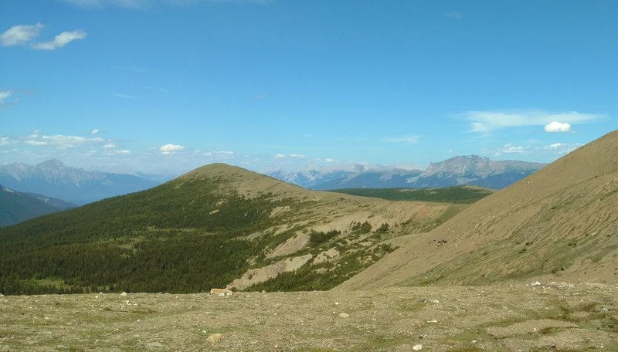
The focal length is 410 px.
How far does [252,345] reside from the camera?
1655cm

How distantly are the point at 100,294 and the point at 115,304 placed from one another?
16.2 ft

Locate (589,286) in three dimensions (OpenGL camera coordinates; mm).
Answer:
(19106, -7563, -27938)

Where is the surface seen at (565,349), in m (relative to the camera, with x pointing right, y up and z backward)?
(10.00, -6.75, -15.94)

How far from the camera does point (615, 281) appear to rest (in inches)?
1187

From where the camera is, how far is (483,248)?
46750 mm

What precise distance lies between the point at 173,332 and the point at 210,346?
8.95 ft

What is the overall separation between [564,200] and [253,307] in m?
42.1

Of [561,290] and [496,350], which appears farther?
[561,290]

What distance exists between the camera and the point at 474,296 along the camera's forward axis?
27406 mm

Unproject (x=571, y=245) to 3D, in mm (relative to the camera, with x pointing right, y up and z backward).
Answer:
(24800, -6538, -38719)

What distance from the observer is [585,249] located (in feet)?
120

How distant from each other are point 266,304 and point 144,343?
10.7 metres

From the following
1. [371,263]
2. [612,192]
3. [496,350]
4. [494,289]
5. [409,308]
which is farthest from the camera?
[371,263]

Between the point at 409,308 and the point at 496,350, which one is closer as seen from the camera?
the point at 496,350

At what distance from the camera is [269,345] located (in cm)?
1666

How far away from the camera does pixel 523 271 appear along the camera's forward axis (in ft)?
121

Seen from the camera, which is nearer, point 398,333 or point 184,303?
point 398,333

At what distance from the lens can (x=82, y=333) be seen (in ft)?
58.0

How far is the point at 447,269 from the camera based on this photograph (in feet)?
147

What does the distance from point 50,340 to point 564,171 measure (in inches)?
2628

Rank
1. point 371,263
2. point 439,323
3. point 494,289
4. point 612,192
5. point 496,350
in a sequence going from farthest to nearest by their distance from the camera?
point 371,263, point 612,192, point 494,289, point 439,323, point 496,350

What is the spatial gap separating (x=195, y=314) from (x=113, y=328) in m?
4.27
